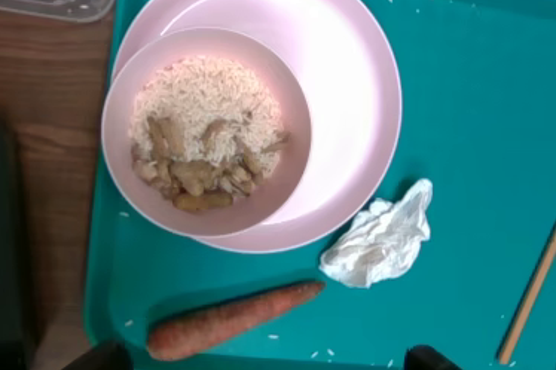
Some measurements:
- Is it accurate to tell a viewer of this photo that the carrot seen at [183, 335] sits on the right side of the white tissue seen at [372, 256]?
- No
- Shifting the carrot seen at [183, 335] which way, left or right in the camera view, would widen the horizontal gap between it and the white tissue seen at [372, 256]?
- Left
